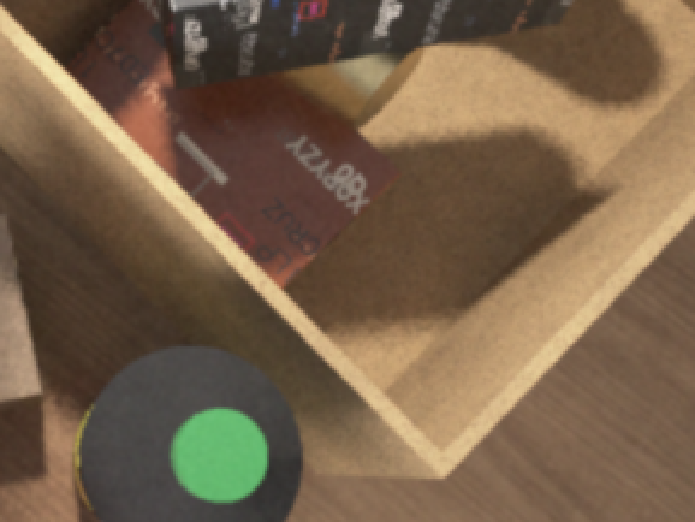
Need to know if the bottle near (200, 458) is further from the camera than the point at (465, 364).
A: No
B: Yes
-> A
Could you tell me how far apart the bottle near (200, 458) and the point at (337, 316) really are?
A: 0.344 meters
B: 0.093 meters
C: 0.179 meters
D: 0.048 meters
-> A
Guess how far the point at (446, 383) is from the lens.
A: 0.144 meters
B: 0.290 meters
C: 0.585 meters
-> C
